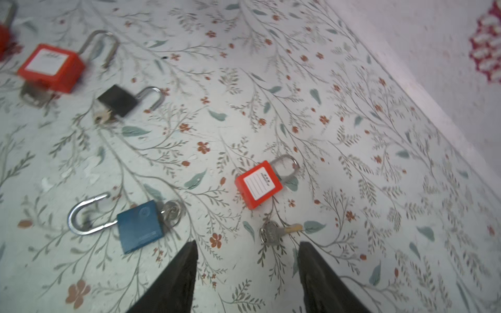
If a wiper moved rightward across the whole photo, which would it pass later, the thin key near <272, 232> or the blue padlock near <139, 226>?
The thin key
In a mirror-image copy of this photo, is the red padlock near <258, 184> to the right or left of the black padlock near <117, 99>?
Left
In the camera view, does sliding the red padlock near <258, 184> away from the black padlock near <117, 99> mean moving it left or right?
Right
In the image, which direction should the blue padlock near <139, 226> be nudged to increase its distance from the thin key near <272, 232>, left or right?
Left
